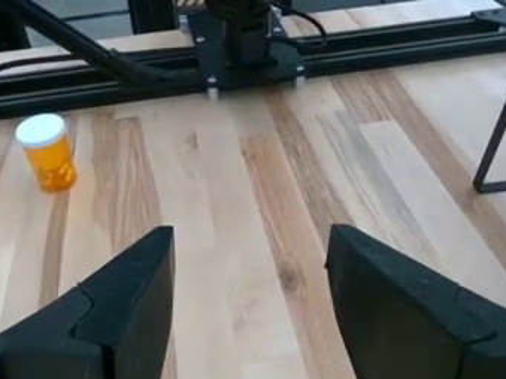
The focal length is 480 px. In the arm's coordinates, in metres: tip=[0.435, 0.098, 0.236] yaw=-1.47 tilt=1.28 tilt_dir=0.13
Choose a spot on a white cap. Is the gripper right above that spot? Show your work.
White cap: pixel (41, 130)
Going straight down, the gripper lands: below the picture
Offset right in the picture ≈ -0.186 m
Offset up in the picture ≈ 0.301 m
Picture right, in the arm's axes = (cos(yaw), sin(yaw)) = (cos(-1.47), sin(-1.47)) = (0.101, -0.995)
Picture up, in the arm's axes = (-sin(yaw), cos(yaw)) = (0.995, 0.101)
Move = offset right × picture right + offset up × picture up = -0.186 × (0.101, -0.995) + 0.301 × (0.995, 0.101) = (0.281, 0.215) m
Goal = tip + move = (0.435, 0.098) + (0.281, 0.215) = (0.716, 0.313) m
Length of the move = √(0.281² + 0.215²) = 0.354 m
Lined up (within 0.02 m)? 0.354 ≥ 0.02, so no
